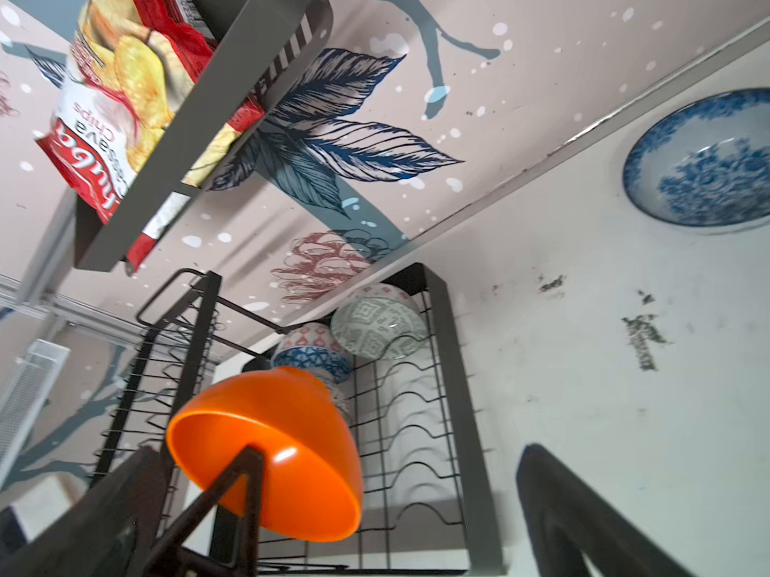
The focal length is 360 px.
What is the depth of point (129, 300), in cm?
77.7
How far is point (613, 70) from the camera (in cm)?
41.0
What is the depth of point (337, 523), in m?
0.22
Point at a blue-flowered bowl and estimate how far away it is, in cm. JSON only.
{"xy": [734, 164], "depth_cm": 30.6}
